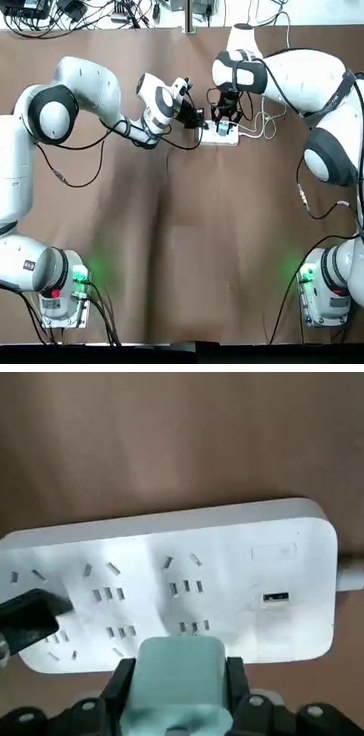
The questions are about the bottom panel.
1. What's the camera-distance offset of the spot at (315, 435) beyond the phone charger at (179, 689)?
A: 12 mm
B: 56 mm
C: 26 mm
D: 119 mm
C: 26 mm
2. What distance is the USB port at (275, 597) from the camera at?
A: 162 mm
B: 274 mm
A: 162 mm
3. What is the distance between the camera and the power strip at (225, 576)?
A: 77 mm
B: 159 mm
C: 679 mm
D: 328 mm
B: 159 mm
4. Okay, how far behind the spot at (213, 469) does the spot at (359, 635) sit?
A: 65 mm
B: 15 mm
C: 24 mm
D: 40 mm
D: 40 mm
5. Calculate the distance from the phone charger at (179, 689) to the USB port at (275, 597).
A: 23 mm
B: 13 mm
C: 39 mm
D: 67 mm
D: 67 mm
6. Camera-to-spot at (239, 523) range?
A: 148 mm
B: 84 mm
A: 148 mm
